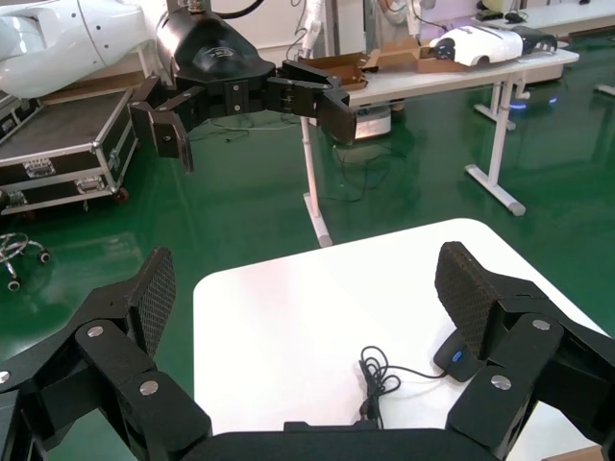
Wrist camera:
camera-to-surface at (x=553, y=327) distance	102 mm.
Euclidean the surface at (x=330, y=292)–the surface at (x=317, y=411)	222 mm.
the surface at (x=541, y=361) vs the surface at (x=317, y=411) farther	The surface at (x=317, y=411).
